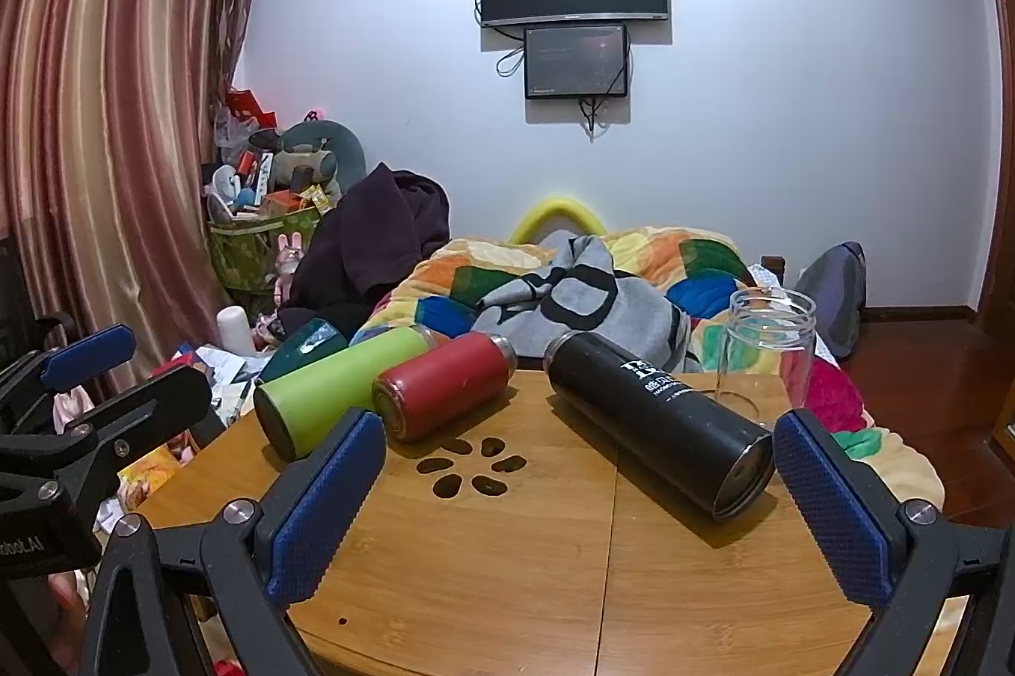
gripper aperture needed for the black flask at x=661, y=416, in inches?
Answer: A gripper closing on the black flask at x=661, y=416 needs an opening of about 2.3 inches.
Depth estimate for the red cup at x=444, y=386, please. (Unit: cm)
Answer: Relative to the camera, the red cup at x=444, y=386 sits at a depth of 34.7 centimetres.
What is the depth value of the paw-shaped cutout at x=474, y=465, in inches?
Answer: Relative to the camera, the paw-shaped cutout at x=474, y=465 sits at a depth of 12.6 inches.
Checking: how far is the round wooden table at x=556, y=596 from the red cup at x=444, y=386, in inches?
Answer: A straight line from the round wooden table at x=556, y=596 to the red cup at x=444, y=386 would be 7.4 inches long.
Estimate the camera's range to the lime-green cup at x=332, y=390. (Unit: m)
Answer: The distance between the lens and the lime-green cup at x=332, y=390 is 0.326 metres.
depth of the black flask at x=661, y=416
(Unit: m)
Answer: In camera coordinates, the black flask at x=661, y=416 has a depth of 0.285 metres.
